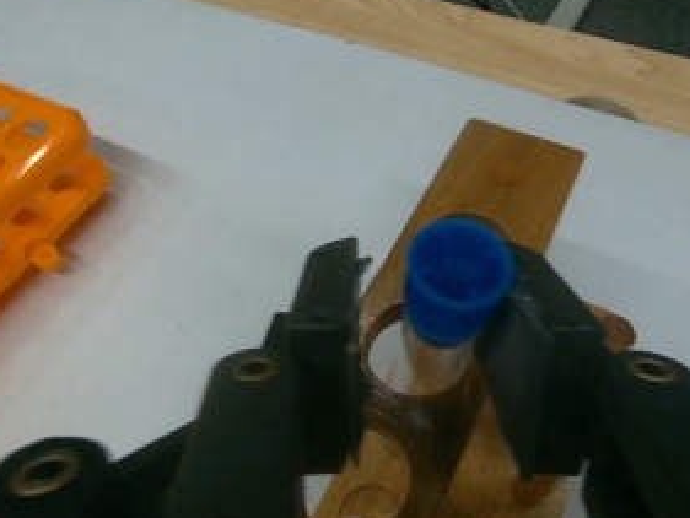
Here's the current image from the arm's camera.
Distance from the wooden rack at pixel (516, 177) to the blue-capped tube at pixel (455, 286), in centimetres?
~7.7 cm.
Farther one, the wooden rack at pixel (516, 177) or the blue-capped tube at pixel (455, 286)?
The wooden rack.
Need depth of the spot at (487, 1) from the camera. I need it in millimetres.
~1461 mm.
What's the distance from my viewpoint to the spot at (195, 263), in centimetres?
~24.2 cm.
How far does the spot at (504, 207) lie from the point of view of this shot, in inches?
~5.4 in.
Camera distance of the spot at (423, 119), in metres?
~0.283 m.
